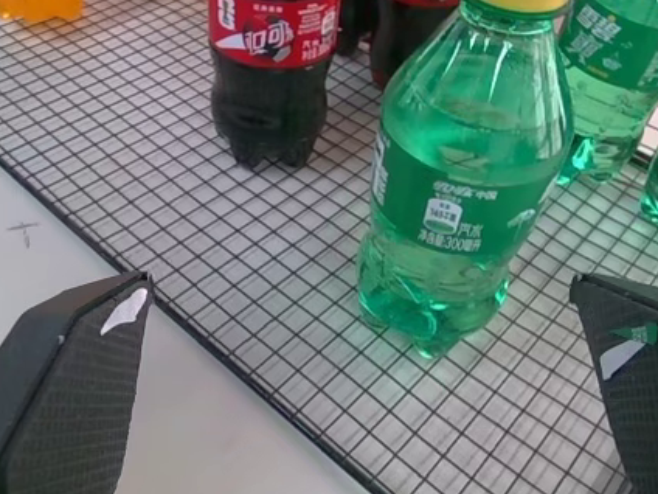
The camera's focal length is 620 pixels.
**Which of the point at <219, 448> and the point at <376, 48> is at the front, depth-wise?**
point at <219, 448>

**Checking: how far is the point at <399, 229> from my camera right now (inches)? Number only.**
8.4

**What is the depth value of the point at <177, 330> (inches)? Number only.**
10.2

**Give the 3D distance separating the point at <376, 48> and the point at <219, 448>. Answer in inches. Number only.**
9.7

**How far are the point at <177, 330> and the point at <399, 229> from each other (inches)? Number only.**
4.3

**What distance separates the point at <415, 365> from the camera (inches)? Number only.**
10.4

